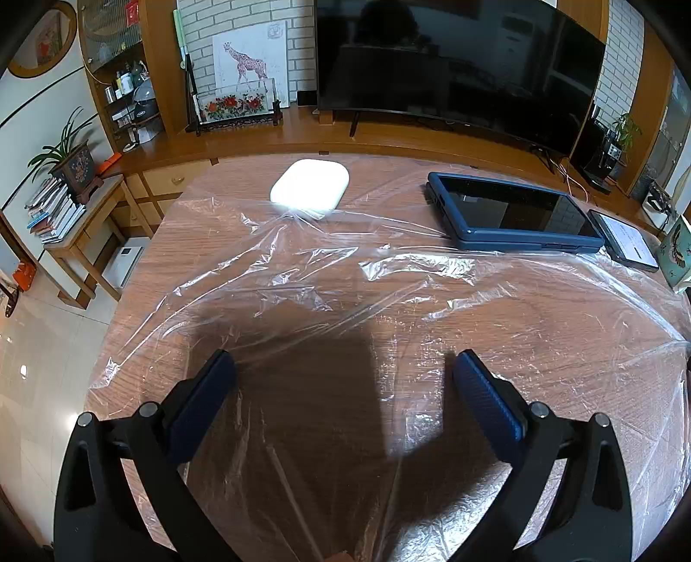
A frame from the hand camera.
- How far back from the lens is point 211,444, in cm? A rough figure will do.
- ~9 centimeters
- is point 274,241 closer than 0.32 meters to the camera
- yes
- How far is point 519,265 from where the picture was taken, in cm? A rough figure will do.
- ~14 centimeters
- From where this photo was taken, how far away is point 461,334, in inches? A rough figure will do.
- ~5 inches
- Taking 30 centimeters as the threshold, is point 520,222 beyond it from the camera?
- no
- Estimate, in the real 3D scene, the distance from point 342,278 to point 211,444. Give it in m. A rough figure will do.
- ~0.10 meters
